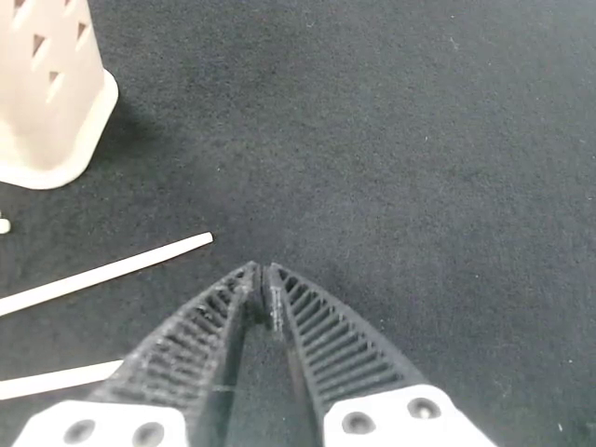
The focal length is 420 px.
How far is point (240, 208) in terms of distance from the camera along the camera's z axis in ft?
0.64

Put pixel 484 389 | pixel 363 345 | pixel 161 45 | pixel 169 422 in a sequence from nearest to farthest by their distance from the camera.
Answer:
1. pixel 169 422
2. pixel 363 345
3. pixel 484 389
4. pixel 161 45

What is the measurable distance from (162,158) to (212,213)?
3.7cm

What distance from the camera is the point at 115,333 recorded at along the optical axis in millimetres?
162

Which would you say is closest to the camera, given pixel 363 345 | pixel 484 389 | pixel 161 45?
pixel 363 345

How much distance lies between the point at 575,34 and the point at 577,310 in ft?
0.70

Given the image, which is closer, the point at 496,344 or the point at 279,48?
the point at 496,344

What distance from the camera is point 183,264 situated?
0.18 metres

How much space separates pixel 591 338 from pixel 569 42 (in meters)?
0.21

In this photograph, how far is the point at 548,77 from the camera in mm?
276

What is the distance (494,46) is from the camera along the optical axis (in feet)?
0.92

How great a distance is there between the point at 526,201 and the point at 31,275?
238 mm

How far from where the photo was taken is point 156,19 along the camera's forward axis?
23.6 centimetres

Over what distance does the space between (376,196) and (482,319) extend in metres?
0.07

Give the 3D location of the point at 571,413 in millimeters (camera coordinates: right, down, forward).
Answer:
(121, 84, 182)

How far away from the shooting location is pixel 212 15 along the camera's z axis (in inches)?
9.65

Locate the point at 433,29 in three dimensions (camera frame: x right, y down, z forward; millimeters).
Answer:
(91, -123, 276)

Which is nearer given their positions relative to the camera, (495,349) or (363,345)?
(363,345)

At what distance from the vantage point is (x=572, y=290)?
209mm

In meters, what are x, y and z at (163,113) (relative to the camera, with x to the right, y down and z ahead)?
(-0.064, -0.052, 0.209)

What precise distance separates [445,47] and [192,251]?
0.21 m

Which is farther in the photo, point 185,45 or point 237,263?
point 185,45

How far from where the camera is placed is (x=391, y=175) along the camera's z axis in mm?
219
